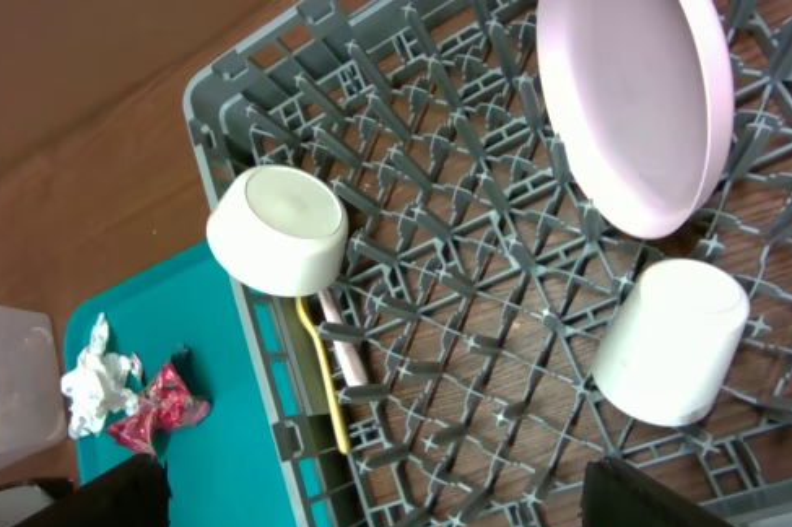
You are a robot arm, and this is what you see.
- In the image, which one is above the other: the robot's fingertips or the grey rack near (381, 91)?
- In the image, the grey rack near (381, 91) is above the robot's fingertips.
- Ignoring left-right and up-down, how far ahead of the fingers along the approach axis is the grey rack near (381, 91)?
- Still 17.6 inches.
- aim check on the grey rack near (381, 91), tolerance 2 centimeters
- nope
